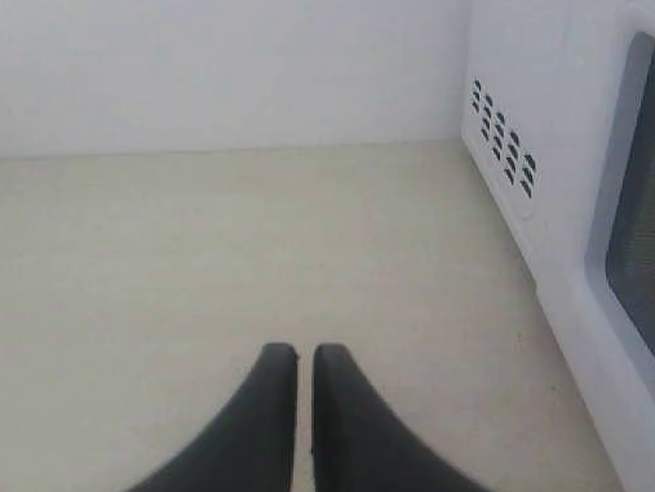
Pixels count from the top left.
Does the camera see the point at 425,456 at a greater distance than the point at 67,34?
No
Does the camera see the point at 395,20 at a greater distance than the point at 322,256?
Yes
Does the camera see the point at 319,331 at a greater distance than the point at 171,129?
No
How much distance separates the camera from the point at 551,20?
14.6 inches
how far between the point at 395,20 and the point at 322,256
9.3 inches
